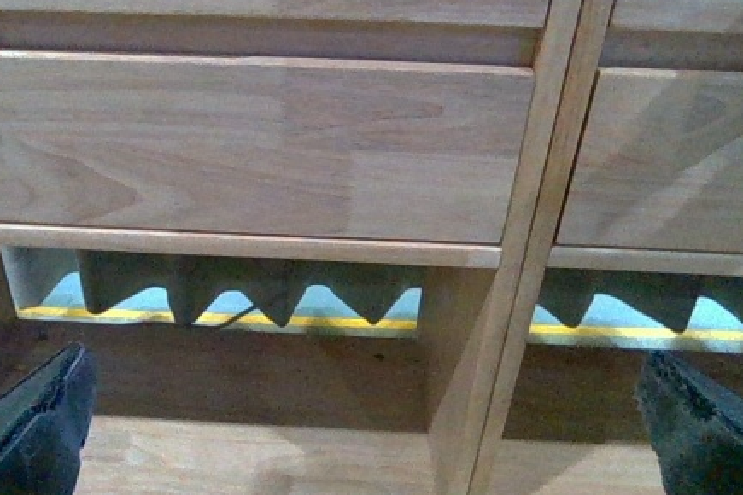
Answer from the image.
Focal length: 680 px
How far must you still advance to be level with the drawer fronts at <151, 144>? around 34.8 cm
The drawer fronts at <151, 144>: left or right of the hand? left
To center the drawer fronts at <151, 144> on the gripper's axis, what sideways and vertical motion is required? left: 10.9 cm, down: 11.0 cm
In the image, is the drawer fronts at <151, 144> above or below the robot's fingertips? above
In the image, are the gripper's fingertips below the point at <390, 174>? yes
